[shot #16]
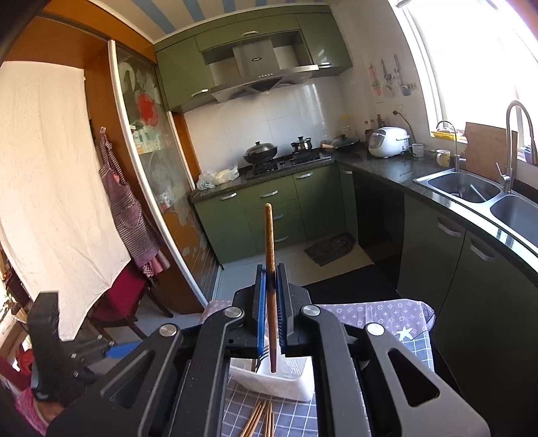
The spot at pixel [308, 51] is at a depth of 136 cm.
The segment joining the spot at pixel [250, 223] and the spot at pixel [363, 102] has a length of 161 cm.
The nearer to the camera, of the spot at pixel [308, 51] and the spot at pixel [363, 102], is the spot at pixel [308, 51].
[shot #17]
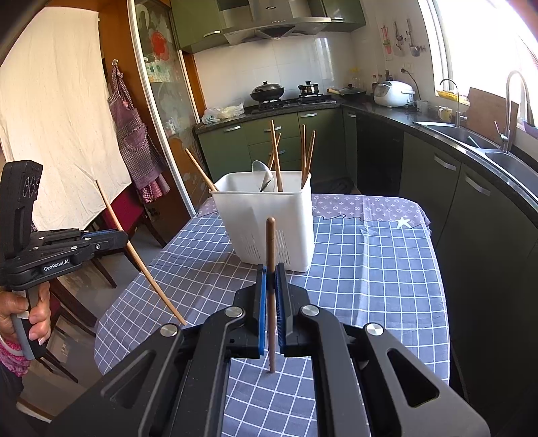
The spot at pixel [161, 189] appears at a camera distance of 133 cm.
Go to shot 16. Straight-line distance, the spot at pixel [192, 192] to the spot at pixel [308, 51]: 170 cm.
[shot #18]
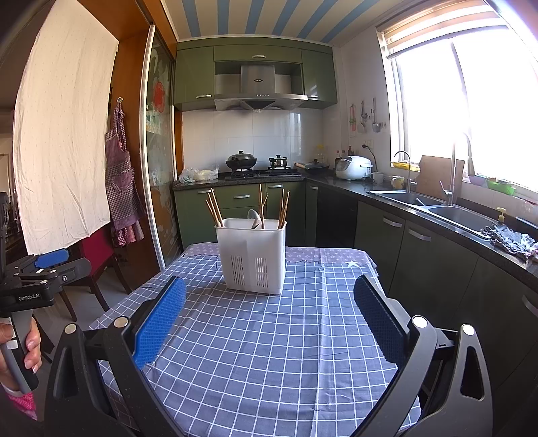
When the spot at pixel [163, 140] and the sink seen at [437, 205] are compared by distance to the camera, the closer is the sink seen at [437, 205].
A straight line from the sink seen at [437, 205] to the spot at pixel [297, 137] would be 190 cm long.
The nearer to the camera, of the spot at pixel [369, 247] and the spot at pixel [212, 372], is the spot at pixel [212, 372].
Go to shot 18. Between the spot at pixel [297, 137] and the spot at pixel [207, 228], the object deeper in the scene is the spot at pixel [297, 137].
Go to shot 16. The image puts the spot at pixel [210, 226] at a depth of 182 cm.
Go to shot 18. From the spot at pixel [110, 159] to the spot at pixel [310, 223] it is 180 cm.
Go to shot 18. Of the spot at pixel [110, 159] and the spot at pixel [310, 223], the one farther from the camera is the spot at pixel [310, 223].
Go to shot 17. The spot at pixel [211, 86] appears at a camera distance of 181 cm.
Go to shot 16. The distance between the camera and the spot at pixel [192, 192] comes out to 178 cm.
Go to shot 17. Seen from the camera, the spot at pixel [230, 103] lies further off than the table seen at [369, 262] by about 161 cm.
